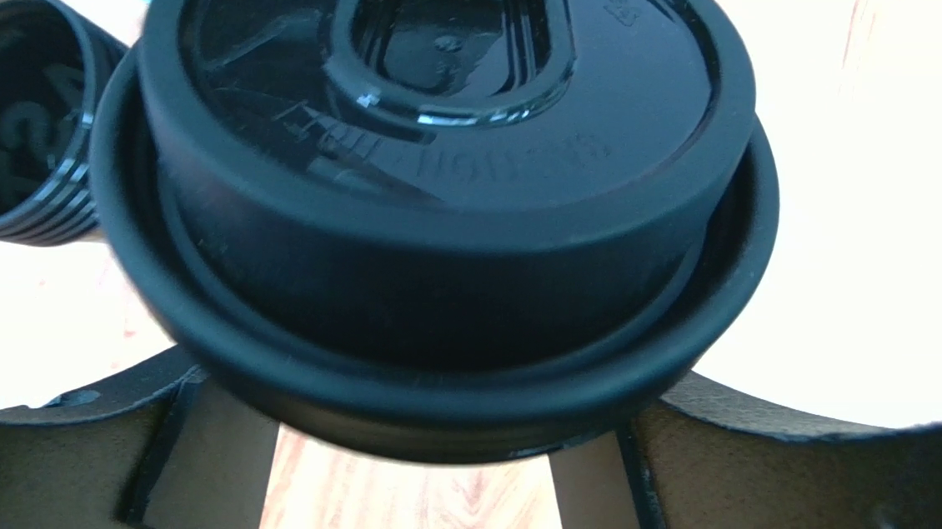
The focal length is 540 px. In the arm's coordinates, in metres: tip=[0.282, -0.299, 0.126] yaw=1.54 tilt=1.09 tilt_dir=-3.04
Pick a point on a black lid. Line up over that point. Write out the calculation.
Black lid: at (6, 67)
Spot straight below the gripper: (413, 303)
Error right in the picture ≈ -0.172 m
Error up in the picture ≈ 0.096 m
Picture right, in the arm's axes = (cos(yaw), sin(yaw)) = (cos(1.54), sin(1.54)) = (0.031, 1.000)
Picture up, in the arm's axes = (-sin(yaw), cos(yaw)) = (-1.000, 0.031)
Move = error right * picture right + error up * picture up = -0.172 * (0.031, 1.000) + 0.096 * (-1.000, 0.031) = (-0.101, -0.169) m
Goal = tip + move = (0.282, -0.299) + (-0.101, -0.169) = (0.181, -0.468) m
Length of the move = sqrt((-0.101)^2 + (-0.169)^2) = 0.197 m
Lined up to begin with (within 0.02 m)? 0.197 >= 0.02, so no
